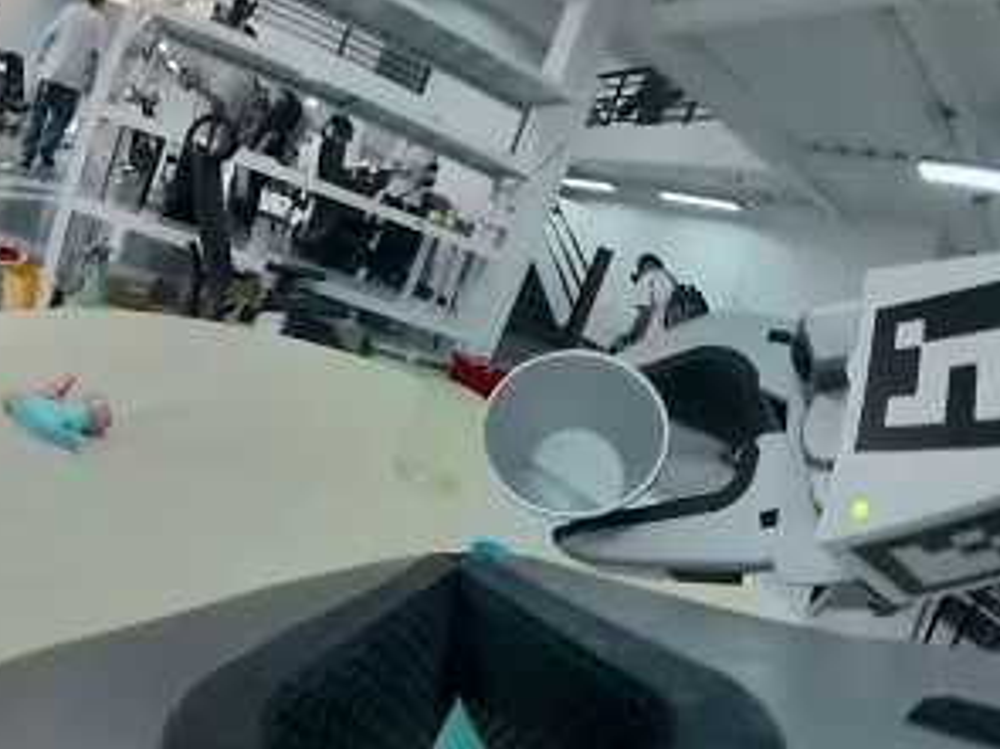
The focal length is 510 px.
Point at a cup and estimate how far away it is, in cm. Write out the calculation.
Pixel: (577, 442)
Opposite edges: (486, 456), (667, 411)
Size in pixels = sqrt((667 - 486)**2 + (456 - 411)**2) = 187 px
Actual size ~ 7.9 cm
Distance = focal length * actual size / size in pixels = 510 * 7.9 / 187 = 21.5 cm
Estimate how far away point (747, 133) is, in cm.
342.5
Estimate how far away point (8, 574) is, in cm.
21.3
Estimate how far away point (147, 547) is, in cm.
28.8
